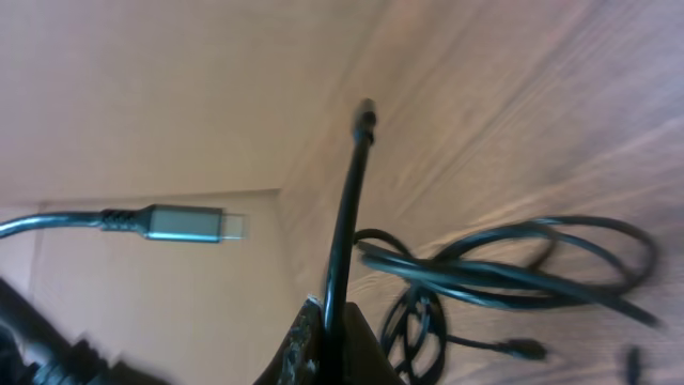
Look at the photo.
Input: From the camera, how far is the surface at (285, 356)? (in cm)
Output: About 6.5cm.
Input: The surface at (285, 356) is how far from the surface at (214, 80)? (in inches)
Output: About 25.2in.
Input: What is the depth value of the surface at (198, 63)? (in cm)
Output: About 57.7cm.
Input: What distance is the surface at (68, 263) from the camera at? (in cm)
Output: About 92.8cm.
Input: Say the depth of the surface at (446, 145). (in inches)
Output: About 18.1in.
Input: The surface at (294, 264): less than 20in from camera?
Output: No.
